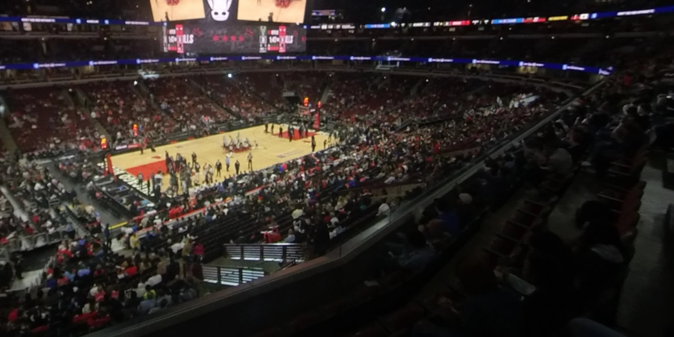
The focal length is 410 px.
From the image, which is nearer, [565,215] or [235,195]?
[565,215]

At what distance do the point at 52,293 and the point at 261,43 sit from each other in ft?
59.8

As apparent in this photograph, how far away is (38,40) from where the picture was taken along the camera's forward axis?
24.4 m

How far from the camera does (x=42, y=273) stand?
30.1 feet

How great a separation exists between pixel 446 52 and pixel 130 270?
32.6m

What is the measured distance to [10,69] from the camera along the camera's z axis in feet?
74.4

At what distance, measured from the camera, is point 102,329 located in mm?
3435

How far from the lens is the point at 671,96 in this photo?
9749 mm

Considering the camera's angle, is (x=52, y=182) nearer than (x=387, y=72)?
Yes

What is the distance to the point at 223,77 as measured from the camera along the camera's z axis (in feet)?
116

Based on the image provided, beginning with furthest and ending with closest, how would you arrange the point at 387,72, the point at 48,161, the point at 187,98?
the point at 387,72, the point at 187,98, the point at 48,161

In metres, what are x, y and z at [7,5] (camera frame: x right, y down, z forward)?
(-21.99, -10.85, 22.87)

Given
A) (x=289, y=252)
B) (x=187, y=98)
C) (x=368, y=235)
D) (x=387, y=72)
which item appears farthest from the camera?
(x=387, y=72)

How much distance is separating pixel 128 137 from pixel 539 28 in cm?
2813

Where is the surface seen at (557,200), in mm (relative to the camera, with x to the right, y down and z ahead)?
(2593, 369, 5975)

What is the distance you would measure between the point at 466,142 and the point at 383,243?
1013 centimetres

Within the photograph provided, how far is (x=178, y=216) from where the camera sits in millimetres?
14046

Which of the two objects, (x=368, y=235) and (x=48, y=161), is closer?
(x=368, y=235)

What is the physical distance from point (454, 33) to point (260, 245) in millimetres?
31139

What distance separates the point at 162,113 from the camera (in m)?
27.8

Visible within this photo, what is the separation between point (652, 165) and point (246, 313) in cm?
698

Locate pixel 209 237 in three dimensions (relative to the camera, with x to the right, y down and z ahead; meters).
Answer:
(-3.56, 1.82, 10.68)

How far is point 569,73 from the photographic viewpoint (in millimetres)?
28157
